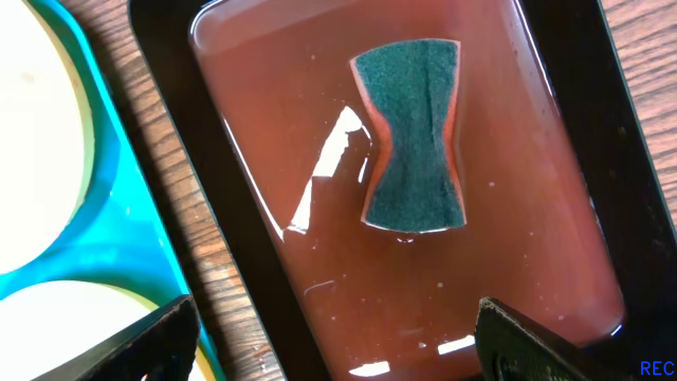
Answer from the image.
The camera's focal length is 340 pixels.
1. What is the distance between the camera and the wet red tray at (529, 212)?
187 mm
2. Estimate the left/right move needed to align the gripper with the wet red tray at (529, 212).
right 106 mm
